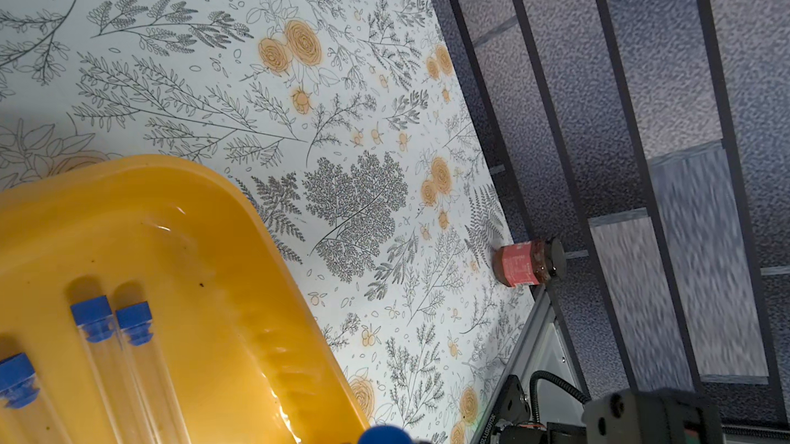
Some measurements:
Q: If the image were mistakenly rotated 180 degrees, which side of centre would the glossy yellow plastic tray at <137, 228> land on, right or left?
A: right
Q: To tow the small jar at <530, 262> closer to the centre of the photo, which side of it should the rope be tied to, left or right?
A: left
